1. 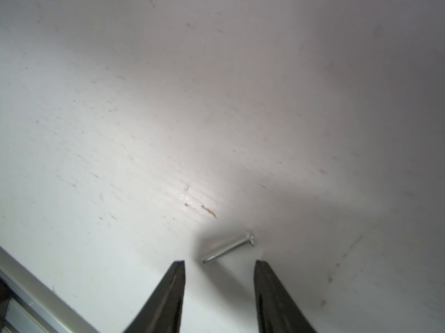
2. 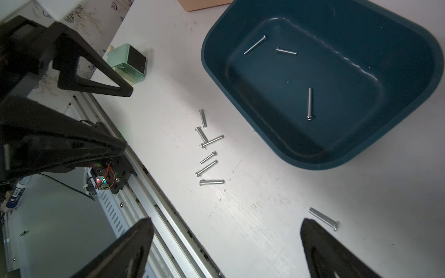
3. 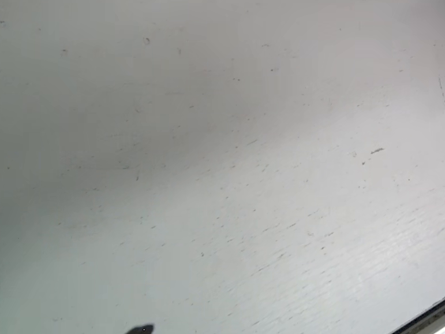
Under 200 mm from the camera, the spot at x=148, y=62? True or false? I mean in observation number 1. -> True.
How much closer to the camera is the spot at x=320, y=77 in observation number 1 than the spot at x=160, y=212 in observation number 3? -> 192 mm.
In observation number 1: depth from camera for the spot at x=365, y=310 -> 93 mm.
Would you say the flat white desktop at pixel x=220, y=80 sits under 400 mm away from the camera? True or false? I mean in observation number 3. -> True.
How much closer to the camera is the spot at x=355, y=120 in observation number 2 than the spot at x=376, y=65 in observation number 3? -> 64 mm.
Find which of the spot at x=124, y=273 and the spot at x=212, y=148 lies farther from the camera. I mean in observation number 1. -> The spot at x=124, y=273.
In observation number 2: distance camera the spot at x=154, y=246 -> 291 mm.
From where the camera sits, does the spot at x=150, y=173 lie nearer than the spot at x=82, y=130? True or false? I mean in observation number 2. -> False.
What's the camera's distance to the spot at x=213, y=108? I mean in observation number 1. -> 97 mm.
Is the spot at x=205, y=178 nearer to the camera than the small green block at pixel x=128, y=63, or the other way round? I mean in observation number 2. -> The spot at x=205, y=178.
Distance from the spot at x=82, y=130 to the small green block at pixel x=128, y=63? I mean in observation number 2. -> 275 mm.
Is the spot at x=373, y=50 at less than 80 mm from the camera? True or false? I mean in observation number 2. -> False.
